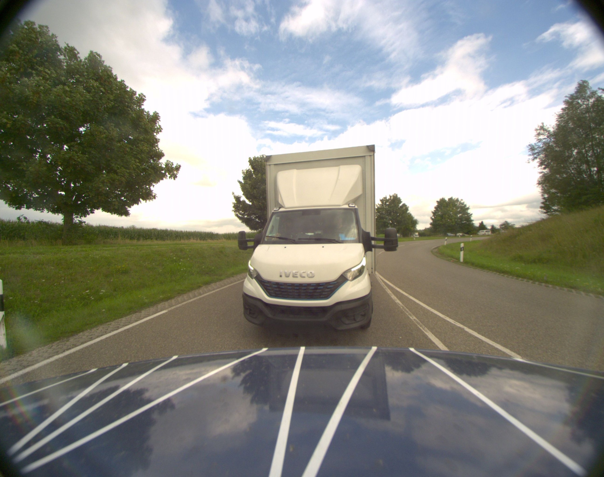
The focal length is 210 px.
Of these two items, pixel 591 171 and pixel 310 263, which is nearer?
pixel 310 263

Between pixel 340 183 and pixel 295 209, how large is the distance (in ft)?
3.51

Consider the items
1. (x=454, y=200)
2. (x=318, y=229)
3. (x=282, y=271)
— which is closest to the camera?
(x=282, y=271)

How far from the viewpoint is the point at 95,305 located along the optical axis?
545 centimetres

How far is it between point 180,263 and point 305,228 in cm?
720

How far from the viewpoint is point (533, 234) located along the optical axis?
1439cm

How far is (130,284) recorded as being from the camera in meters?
6.87

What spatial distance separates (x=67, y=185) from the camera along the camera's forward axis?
34.4 ft

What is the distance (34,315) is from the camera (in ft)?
15.0

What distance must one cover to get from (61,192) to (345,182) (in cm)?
1421

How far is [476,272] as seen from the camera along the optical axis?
9.79m

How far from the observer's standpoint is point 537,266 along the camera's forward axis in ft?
35.3

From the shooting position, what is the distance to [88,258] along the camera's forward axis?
6875mm

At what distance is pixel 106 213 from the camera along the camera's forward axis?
11.5m

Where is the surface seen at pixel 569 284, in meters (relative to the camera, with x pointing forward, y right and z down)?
(7.44, 9.36, 1.52)

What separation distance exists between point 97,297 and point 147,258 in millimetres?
2848

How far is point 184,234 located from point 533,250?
115 feet

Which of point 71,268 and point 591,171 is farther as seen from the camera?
point 591,171

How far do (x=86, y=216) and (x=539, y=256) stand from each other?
24104 mm

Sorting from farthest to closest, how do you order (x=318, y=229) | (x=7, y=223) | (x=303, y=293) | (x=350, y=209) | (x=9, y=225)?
(x=7, y=223) > (x=9, y=225) > (x=318, y=229) > (x=350, y=209) > (x=303, y=293)

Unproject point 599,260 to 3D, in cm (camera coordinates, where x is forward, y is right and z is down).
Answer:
(897, 1253, 85)

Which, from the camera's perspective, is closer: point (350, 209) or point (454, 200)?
point (350, 209)

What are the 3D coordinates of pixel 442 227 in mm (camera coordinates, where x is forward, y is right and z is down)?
(62540, 41037, -3798)
